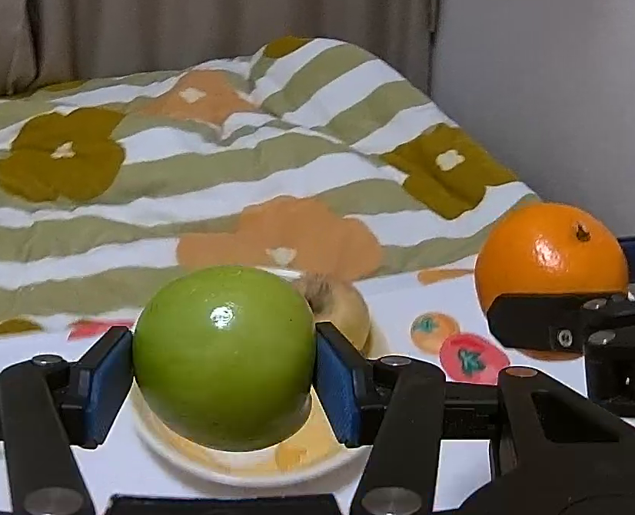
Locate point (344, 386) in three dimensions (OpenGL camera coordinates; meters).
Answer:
(0.006, -0.027, -0.118)

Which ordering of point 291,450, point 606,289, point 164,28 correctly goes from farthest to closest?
point 164,28 > point 291,450 > point 606,289

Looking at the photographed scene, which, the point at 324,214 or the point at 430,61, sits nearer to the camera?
the point at 324,214

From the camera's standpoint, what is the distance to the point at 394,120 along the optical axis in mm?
1091

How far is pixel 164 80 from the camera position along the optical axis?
49.54 inches

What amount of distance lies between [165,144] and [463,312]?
62.1 cm

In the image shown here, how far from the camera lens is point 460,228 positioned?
86.4cm

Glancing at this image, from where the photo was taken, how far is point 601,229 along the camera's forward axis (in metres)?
0.189

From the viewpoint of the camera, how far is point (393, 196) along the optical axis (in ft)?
2.974

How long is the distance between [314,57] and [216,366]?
1119mm

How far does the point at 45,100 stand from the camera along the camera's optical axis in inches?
42.01

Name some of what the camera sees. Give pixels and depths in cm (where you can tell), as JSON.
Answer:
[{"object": "yellowish apple", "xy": [343, 309]}, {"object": "green apple", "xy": [224, 357], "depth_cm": 12.9}]

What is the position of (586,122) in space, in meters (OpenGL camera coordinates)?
(0.540, 0.250, -1.020)

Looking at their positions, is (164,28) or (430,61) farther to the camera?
(430,61)

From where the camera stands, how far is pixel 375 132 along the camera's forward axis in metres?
1.096

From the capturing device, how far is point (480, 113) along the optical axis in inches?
53.64

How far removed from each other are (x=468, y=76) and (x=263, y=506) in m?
1.442

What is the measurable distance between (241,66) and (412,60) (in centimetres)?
49.2
